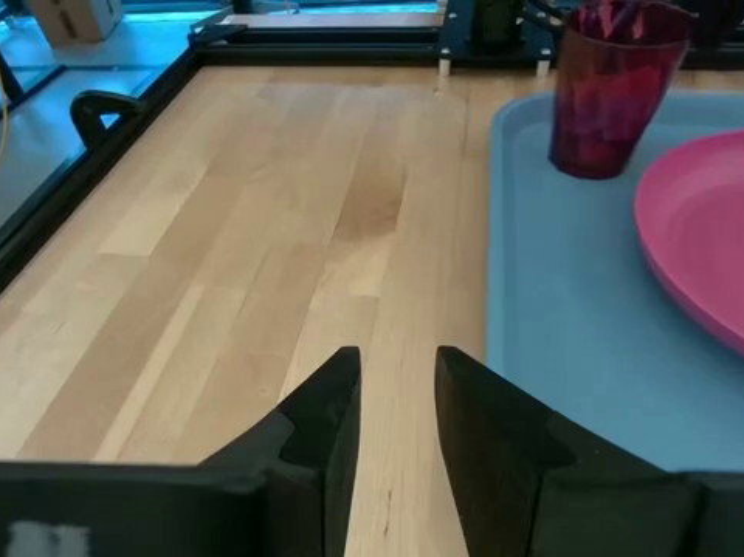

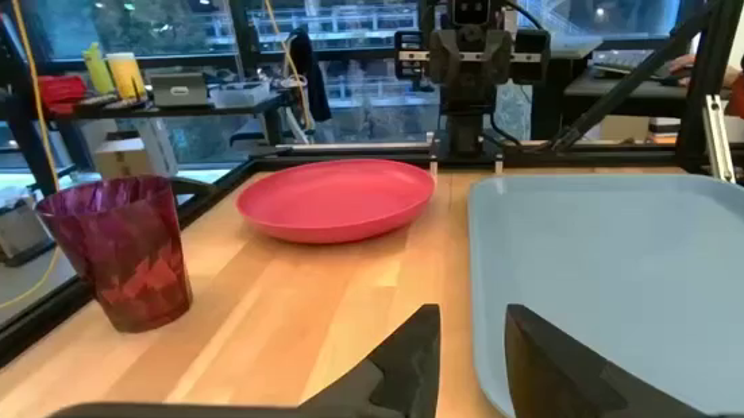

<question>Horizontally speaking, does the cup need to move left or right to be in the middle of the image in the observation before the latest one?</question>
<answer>left</answer>
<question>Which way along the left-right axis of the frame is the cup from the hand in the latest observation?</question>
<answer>left</answer>
